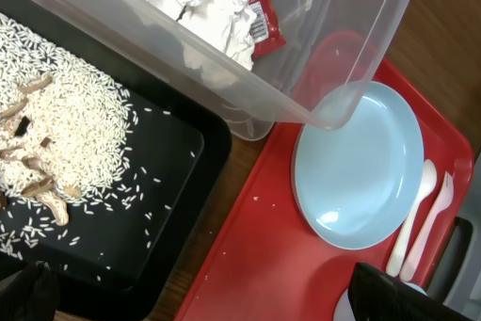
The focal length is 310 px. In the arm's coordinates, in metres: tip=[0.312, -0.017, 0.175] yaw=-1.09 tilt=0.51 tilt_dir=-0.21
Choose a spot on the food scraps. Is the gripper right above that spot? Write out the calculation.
Food scraps: at (34, 141)
Where the gripper would land: (132, 195)
Offset right in the picture ≈ -0.075 m
Offset up in the picture ≈ 0.046 m
Picture right, in the arm's axes = (cos(yaw), sin(yaw)) = (cos(-1.09), sin(-1.09)) = (0.462, -0.887)
Picture up, in the arm's axes = (-sin(yaw), cos(yaw)) = (0.887, 0.462)
Move = offset right × picture right + offset up × picture up = -0.075 × (0.462, -0.887) + 0.046 × (0.887, 0.462) = (0.006, 0.088) m
New position = tip + move = (0.312, -0.017) + (0.006, 0.088) = (0.318, 0.071) m
Distance to move = √(0.006² + 0.088²) = 0.088 m
Lined up (within 0.02 m)? 0.088 ≥ 0.02, so no
